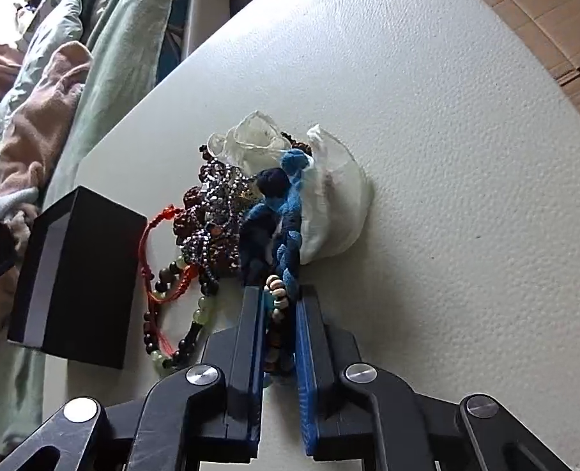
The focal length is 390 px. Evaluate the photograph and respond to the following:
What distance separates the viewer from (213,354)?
91 millimetres

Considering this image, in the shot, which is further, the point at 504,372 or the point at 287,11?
the point at 287,11

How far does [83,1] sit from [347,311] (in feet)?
3.635

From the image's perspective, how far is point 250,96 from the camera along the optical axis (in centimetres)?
24.6

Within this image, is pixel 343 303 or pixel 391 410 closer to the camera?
pixel 391 410

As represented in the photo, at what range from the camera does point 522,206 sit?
115 millimetres

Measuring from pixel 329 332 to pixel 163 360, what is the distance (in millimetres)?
138

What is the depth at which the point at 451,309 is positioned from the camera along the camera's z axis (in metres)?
0.122

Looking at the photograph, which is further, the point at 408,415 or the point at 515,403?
the point at 515,403

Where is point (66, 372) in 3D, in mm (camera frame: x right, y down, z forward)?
(-193, 125, 291)

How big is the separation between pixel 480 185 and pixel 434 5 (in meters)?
0.105

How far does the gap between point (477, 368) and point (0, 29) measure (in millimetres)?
2617

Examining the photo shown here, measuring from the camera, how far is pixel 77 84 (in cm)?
60.4

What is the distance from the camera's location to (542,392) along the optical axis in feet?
0.301

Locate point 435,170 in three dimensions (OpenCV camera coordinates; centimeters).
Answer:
(5.6, -2.4, 14.3)

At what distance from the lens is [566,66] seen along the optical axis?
50.7cm

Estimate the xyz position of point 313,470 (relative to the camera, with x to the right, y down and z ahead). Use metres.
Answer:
(0.009, 0.090, 0.130)

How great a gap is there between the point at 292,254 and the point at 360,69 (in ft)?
0.364

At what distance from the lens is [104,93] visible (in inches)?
21.97

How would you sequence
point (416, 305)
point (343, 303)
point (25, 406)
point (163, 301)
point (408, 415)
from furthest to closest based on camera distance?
1. point (25, 406)
2. point (163, 301)
3. point (343, 303)
4. point (416, 305)
5. point (408, 415)

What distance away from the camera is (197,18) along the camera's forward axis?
927mm

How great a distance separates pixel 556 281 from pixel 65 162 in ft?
1.927

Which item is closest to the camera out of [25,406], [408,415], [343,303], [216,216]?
[408,415]
